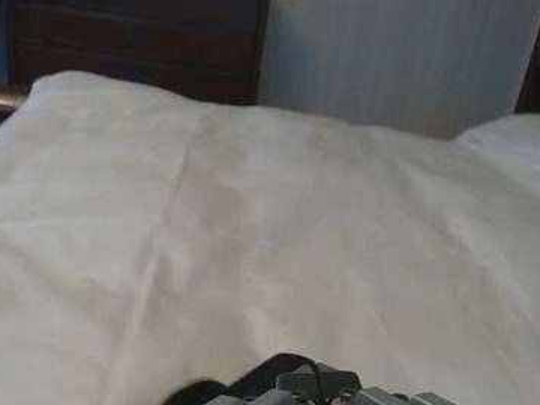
Tell me the distance from the viewpoint to the spot at (x=309, y=75).
1: 334 cm
2: 661 cm
3: 168 cm
=> 1
Determine the distance from the spot at (x=471, y=251) to the spot at (x=483, y=137).
1: 147 cm
2: 26 cm
3: 46 cm
4: 82 cm
=> 4
Could you tell me how far apart the spot at (x=153, y=39) and the spot at (x=194, y=221) really are?
1: 352 cm
2: 224 cm
3: 871 cm
4: 554 cm
=> 2
What is the distance between the camera and the spot at (x=471, y=251)?
1: 38 cm
2: 139 cm
3: 73 cm
=> 3
What depth would a depth sensor at the camera report for the spot at (x=465, y=284)?
1: 64 cm
2: 98 cm
=> 1
Need depth of the spot at (x=483, y=137) from the camera.
1: 101 cm
2: 147 cm
3: 69 cm
4: 48 cm
=> 2
What is the depth value of the spot at (x=153, y=39)?
1: 172 cm
2: 273 cm
3: 435 cm
=> 2
